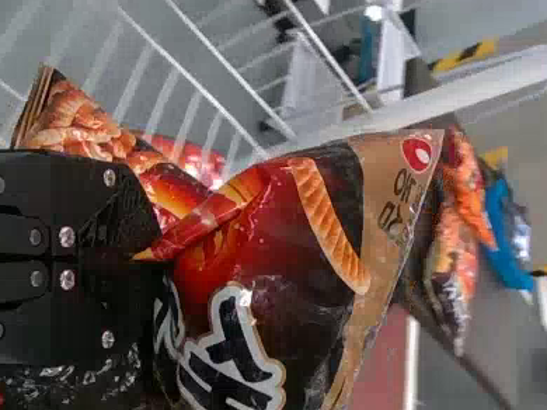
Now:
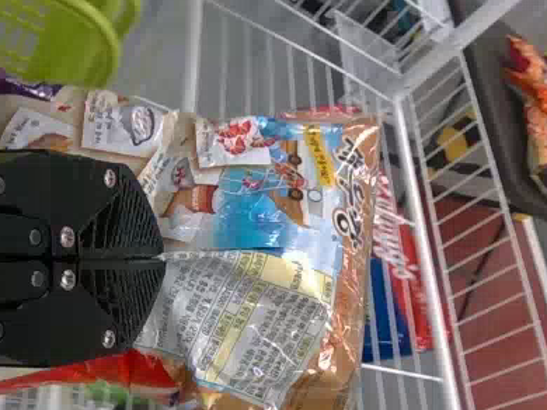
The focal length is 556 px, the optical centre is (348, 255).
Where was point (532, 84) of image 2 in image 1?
[456, 184]
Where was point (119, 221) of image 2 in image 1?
on the gripper
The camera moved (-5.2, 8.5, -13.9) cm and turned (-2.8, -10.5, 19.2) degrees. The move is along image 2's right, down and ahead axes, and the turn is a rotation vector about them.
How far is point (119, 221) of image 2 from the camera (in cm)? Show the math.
Same point in image 1: it moves with the camera, so can't triangulate
Estimated depth ≈ 15.6 cm
